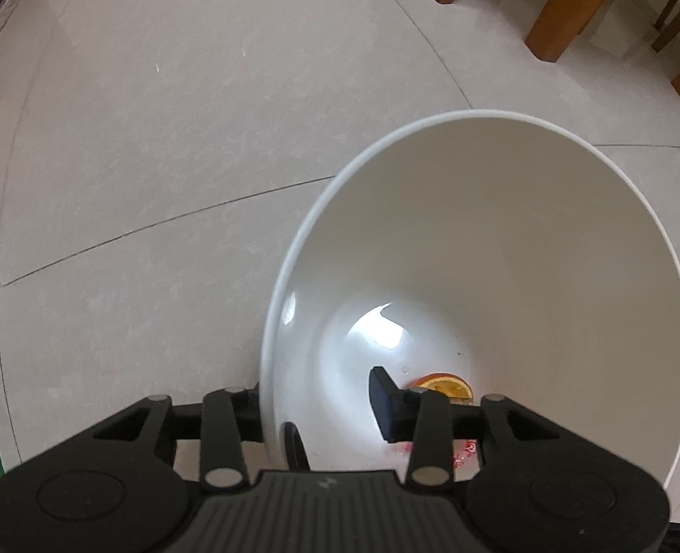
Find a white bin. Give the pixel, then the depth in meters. (x=510, y=238), 0.187 m
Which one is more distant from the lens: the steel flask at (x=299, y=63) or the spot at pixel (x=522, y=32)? Not in view.
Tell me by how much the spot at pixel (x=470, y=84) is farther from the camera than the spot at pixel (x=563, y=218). 0.295 m.
